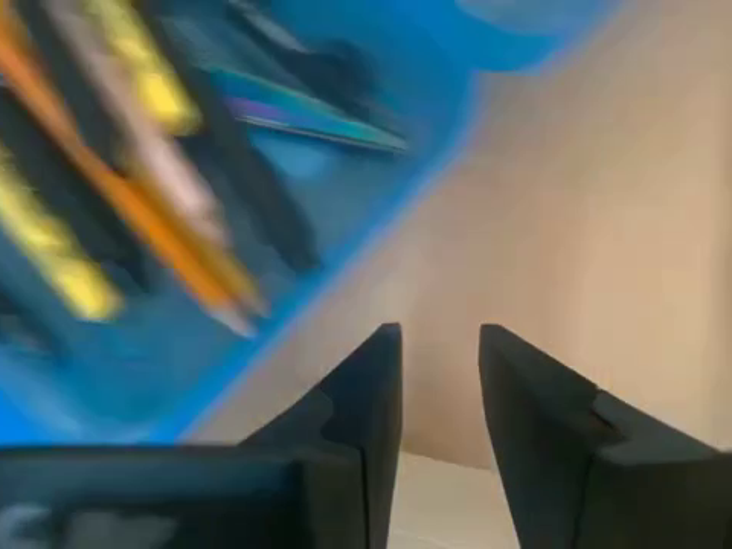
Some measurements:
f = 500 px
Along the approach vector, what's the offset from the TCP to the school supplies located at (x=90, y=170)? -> About 0.9 inches.
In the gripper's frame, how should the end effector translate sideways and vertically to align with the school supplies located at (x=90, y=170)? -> Left by 3.2 inches; up by 1.5 inches.
